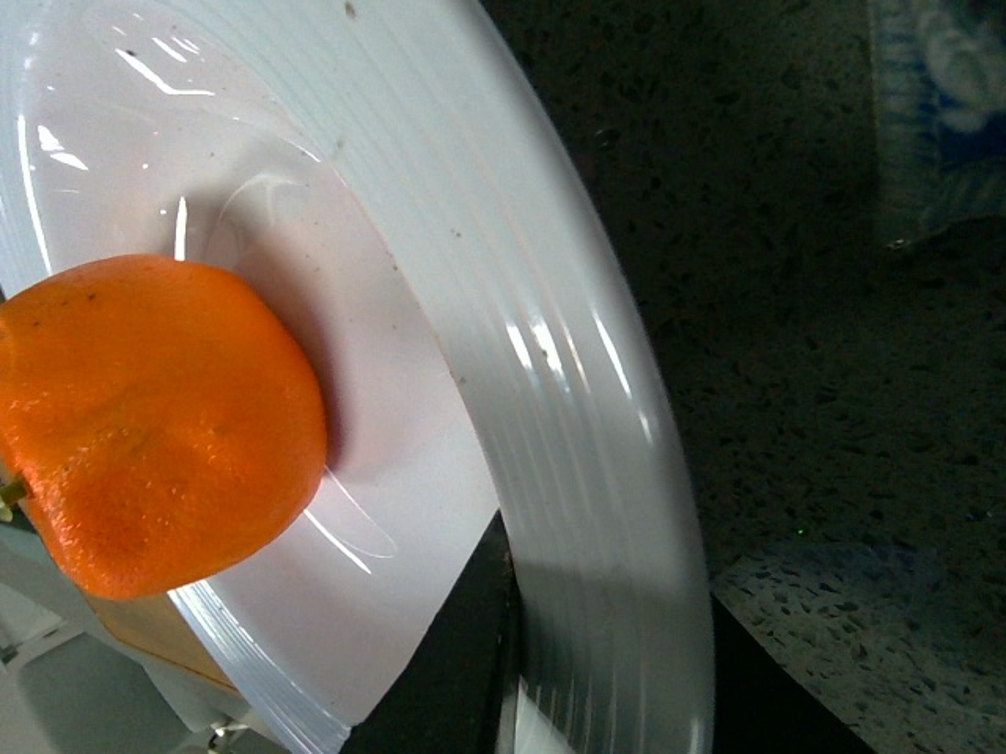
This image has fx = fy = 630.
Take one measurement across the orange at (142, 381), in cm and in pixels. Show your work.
Actual size ~ 6.7 cm
Edges: (93, 263), (222, 569)
Size in the image = sqrt((222 - 93)**2 + (569 - 263)**2) = 332 px
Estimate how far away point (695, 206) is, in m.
0.090
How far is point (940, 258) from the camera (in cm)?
7.6
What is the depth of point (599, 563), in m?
0.068
